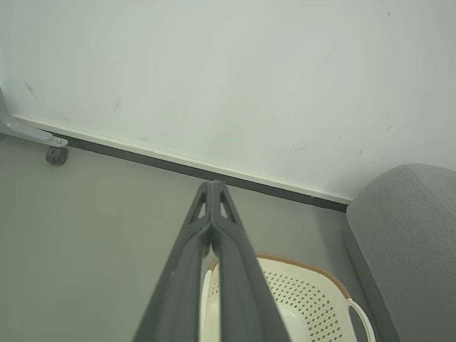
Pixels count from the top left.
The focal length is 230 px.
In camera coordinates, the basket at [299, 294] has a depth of 52.5 centimetres.
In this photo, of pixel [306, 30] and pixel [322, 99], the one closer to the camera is pixel [306, 30].
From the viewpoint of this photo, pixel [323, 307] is 49.4 centimetres away.
